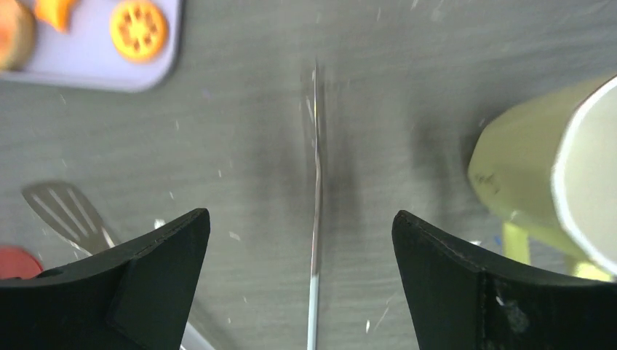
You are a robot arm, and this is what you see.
How far past the fingertips, in the pointing direction, is the red coaster located at column 20, row 265? Give it in millimeters.
about 36 mm
How should I move, left or right, to get my gripper in line with the yellowish mug located at column 543, row 174?
right
The red coaster located at column 20, row 265 sits on which side of the fingers, left or right?
left
